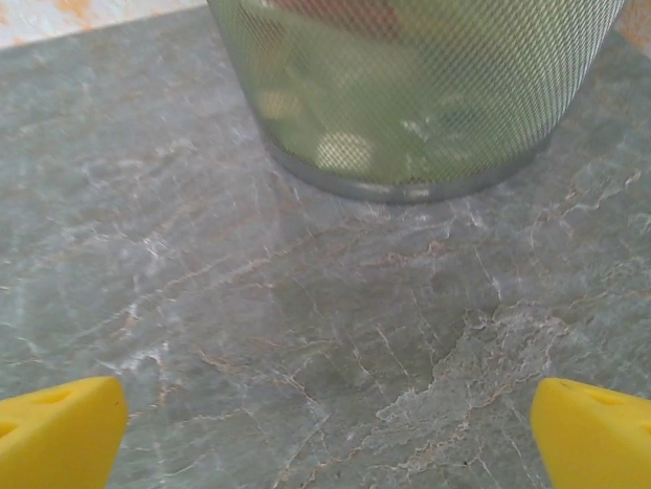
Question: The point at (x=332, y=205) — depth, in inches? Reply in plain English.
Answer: Seen from the camera, the point at (x=332, y=205) lies at a depth of 9.6 inches.

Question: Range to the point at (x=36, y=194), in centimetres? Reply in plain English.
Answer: The point at (x=36, y=194) is at a depth of 28.2 centimetres.

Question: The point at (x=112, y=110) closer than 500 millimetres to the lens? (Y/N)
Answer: Y.

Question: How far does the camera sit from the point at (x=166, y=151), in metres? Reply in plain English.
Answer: The distance from the camera to the point at (x=166, y=151) is 0.290 metres.

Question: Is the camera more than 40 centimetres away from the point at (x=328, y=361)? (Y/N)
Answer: N.

